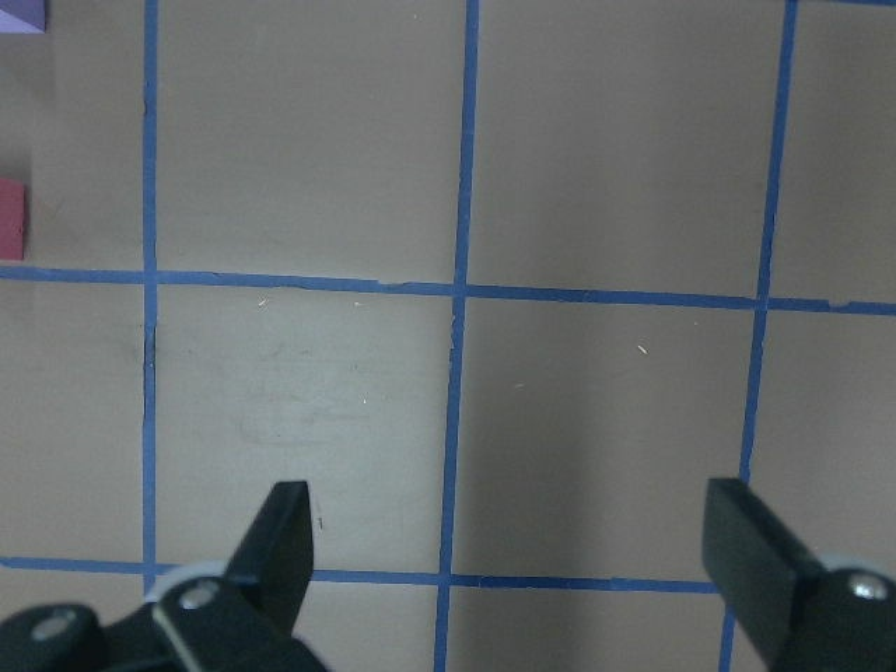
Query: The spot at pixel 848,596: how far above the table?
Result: 16.3 inches
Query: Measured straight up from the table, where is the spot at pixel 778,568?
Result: 15.9 inches
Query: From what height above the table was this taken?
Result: 20.0 inches
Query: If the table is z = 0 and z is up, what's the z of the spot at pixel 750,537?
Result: 15.5 inches
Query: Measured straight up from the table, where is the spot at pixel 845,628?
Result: 16.5 inches
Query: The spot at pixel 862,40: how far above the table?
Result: 0.0 inches
